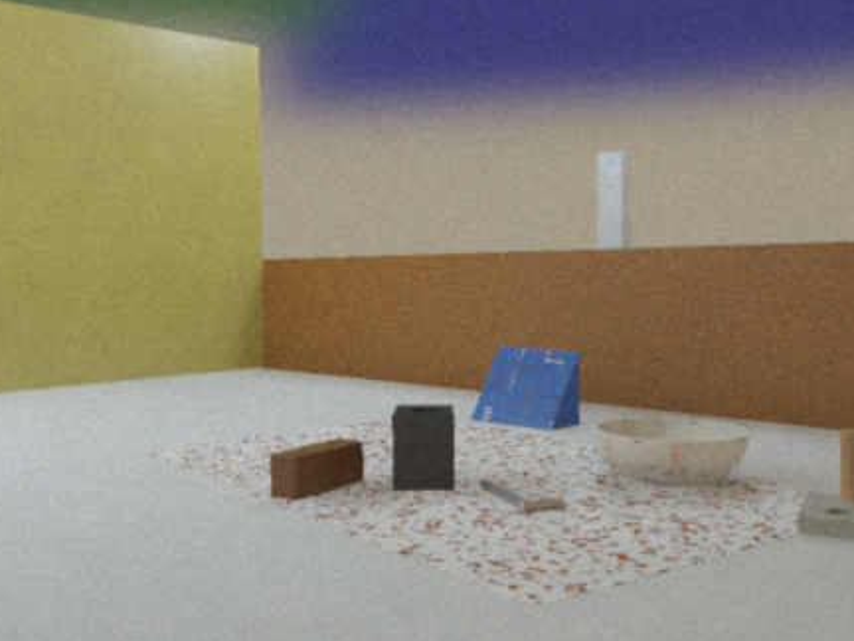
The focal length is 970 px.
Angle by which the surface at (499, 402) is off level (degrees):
56 degrees
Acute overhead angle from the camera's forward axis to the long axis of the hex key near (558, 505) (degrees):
20 degrees
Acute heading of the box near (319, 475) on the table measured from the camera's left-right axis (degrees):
56 degrees
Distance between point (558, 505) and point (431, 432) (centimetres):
11.8 cm
